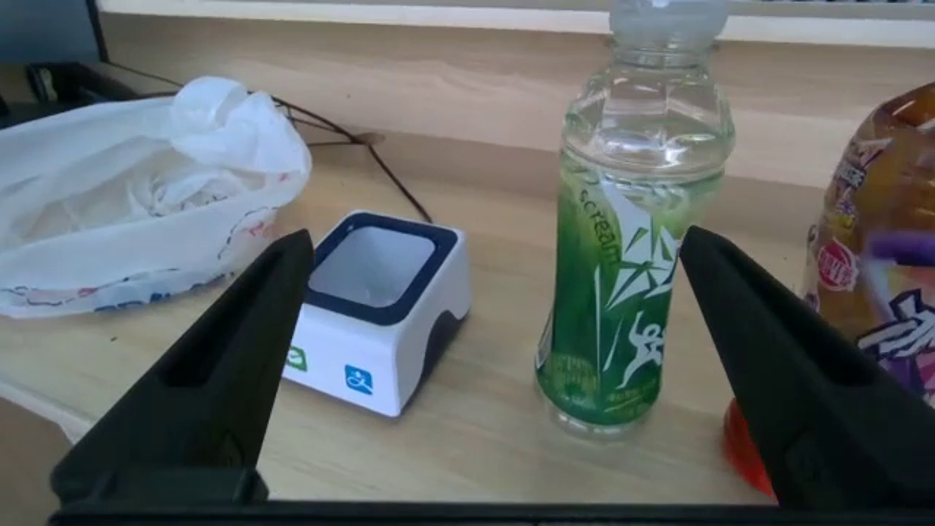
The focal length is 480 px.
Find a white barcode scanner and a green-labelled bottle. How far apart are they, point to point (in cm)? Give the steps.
White barcode scanner: pixel (377, 306), depth ≈ 26.7 cm
Green-labelled bottle: pixel (630, 233), depth ≈ 18.2 cm
Offset in the image plane ≈ 11.8 cm
Depth offset = 26.7 − 18.2 = 8.5 cm
Total distance = √(offset in the image plane² + depth offset²) = √(11.8² + 8.5²) = 14.5 cm
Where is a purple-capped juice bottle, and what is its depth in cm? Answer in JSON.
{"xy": [880, 278], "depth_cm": 15.6}
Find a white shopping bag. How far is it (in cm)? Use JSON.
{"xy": [139, 190], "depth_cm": 49.7}
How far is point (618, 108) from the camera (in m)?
0.171
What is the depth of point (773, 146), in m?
0.480
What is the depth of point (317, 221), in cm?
46.4
